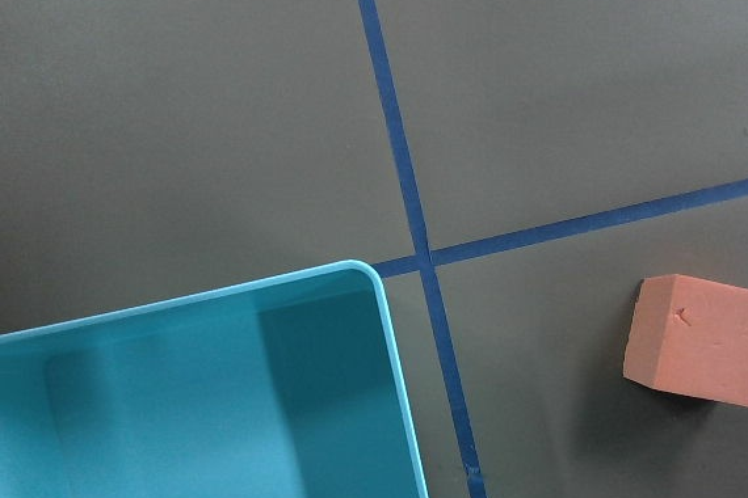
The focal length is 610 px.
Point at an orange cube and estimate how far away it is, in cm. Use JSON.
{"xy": [707, 342], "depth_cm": 31.2}
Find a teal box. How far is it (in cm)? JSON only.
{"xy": [197, 451], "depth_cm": 37.9}
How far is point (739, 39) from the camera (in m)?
0.365
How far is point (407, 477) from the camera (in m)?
0.376
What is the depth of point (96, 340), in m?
0.350
